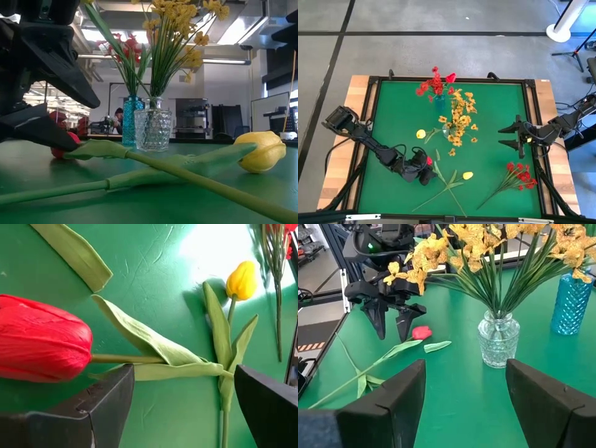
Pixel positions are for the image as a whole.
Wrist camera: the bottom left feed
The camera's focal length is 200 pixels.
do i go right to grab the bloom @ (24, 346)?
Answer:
No.
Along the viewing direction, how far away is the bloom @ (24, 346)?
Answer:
I'd say 0.075 metres.
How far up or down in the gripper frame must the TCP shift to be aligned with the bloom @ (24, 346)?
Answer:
Offset is 0.027 metres up.
